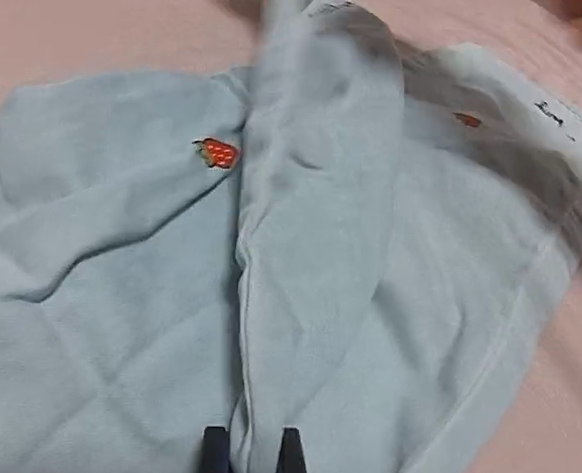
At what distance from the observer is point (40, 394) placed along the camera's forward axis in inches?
5.14

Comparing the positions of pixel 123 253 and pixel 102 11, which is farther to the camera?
pixel 102 11

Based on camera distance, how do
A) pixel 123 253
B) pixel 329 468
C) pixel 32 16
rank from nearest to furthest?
pixel 329 468
pixel 123 253
pixel 32 16

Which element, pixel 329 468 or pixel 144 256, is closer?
pixel 329 468

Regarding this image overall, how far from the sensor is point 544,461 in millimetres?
164

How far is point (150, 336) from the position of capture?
15.2cm

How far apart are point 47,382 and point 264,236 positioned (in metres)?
0.084

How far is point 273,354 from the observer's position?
0.145 metres

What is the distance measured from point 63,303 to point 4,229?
4.1 cm

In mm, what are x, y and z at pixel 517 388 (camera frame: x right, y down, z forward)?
(93, 58, 181)

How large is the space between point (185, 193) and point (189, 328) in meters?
0.058

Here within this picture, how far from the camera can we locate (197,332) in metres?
0.157

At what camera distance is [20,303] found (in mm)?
148

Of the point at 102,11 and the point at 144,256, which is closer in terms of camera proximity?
the point at 144,256

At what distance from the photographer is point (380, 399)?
15.8cm

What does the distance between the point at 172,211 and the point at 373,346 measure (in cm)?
8.8

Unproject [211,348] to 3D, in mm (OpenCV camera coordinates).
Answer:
(-25, 35, 155)

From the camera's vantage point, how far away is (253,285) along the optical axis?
0.155 metres

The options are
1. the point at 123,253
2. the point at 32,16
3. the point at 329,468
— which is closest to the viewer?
the point at 329,468

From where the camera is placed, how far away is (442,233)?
8.55 inches

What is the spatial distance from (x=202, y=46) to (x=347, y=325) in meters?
0.234

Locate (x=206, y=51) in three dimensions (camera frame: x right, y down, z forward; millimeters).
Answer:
(-53, -124, 314)

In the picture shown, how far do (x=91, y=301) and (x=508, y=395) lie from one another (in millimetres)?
158
